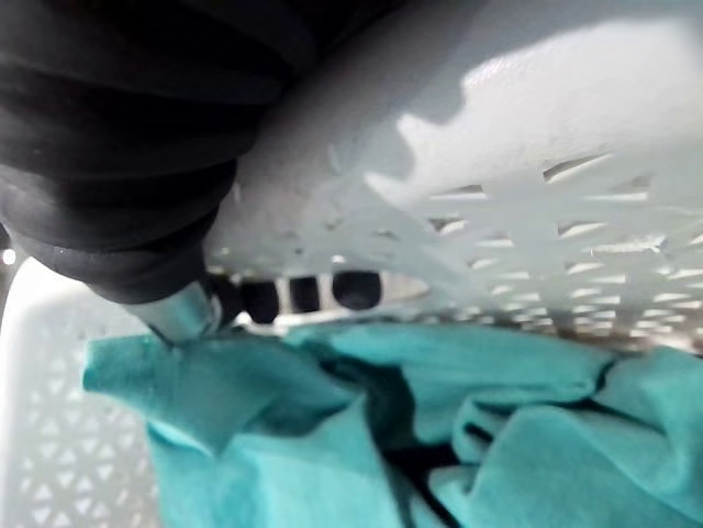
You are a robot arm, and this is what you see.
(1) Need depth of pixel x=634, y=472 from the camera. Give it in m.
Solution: 0.093 m
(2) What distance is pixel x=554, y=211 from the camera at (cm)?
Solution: 6.8 cm
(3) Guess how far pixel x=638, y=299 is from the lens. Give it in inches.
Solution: 4.2 in
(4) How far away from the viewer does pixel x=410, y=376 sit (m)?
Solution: 0.128 m
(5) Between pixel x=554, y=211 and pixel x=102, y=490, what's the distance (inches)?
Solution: 8.1 in
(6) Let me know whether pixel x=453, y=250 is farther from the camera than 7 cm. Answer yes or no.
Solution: yes
